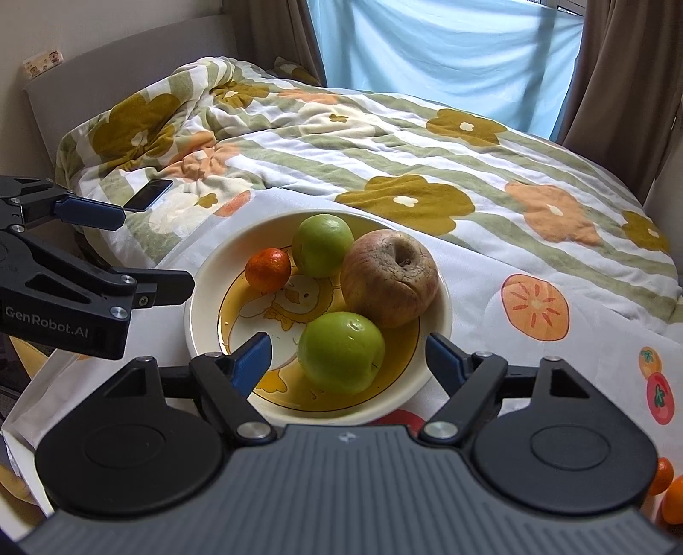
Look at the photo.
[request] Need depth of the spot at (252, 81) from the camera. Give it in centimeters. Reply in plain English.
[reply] Looking through the camera, the spot at (252, 81) is about 115.7 centimeters away.
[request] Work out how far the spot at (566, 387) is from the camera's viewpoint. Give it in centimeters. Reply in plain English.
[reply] The spot at (566, 387) sits 6.9 centimeters from the camera.
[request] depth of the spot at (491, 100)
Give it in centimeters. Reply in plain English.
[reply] The depth of the spot at (491, 100) is 123.4 centimeters.
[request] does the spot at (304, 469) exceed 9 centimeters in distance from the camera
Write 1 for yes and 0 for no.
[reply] 0
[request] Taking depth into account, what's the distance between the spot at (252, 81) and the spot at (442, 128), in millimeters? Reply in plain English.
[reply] As the crow flies, the spot at (252, 81) to the spot at (442, 128) is 810 millimeters.
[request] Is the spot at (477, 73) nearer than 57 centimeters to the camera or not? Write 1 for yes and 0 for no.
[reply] 0
